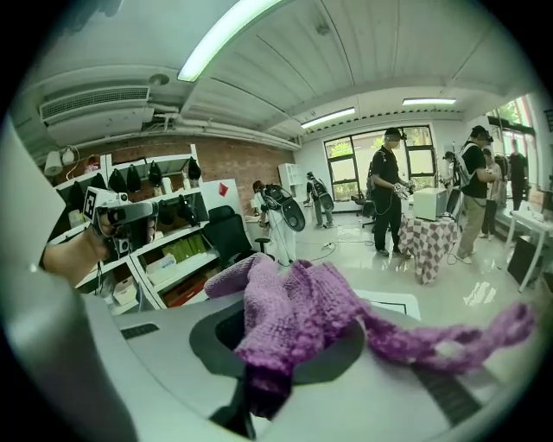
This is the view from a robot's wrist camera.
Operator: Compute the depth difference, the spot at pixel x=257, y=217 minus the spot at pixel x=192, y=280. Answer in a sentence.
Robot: The spot at pixel x=257, y=217 sits deeper in the scene than the spot at pixel x=192, y=280, by 1.26 meters.
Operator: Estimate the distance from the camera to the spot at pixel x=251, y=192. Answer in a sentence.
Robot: In this image, the depth of the spot at pixel x=251, y=192 is roughly 3.17 meters.
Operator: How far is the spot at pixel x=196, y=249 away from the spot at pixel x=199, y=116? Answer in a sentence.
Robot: A straight line from the spot at pixel x=196, y=249 to the spot at pixel x=199, y=116 would be 2.52 meters long.
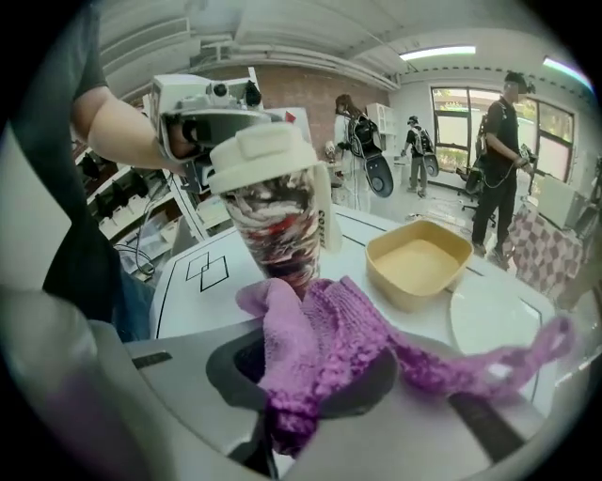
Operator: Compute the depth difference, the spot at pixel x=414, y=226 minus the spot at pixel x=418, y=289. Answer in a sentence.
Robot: The spot at pixel x=414, y=226 sits deeper in the scene than the spot at pixel x=418, y=289, by 0.07 meters.
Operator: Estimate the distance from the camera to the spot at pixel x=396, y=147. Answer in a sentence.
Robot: In this image, the depth of the spot at pixel x=396, y=147 is roughly 3.24 meters.
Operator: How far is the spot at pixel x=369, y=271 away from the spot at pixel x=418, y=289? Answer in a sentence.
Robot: A straight line from the spot at pixel x=369, y=271 to the spot at pixel x=418, y=289 would be 0.08 meters long.
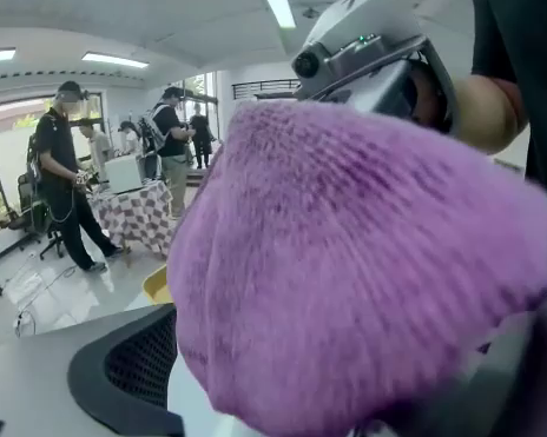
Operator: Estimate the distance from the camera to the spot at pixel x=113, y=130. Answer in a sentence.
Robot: In this image, the depth of the spot at pixel x=113, y=130 is roughly 3.24 meters.
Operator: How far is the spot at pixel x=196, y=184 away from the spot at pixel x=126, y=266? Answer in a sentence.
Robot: A straight line from the spot at pixel x=196, y=184 to the spot at pixel x=126, y=266 would be 3.01 meters long.
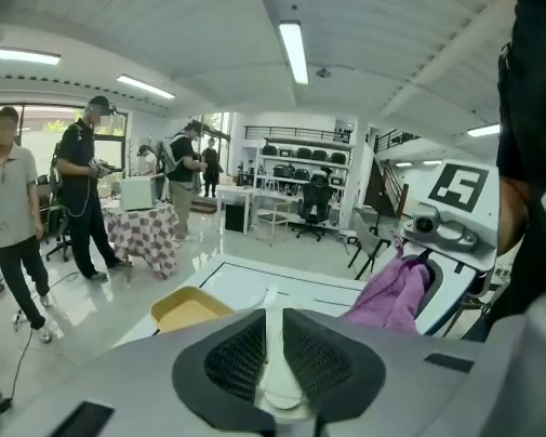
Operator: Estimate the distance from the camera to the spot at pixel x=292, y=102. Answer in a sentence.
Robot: In this image, the depth of the spot at pixel x=292, y=102 is roughly 3.49 meters.
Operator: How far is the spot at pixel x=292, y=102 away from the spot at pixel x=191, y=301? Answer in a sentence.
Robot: A straight line from the spot at pixel x=292, y=102 to the spot at pixel x=191, y=301 would be 4.38 meters long.
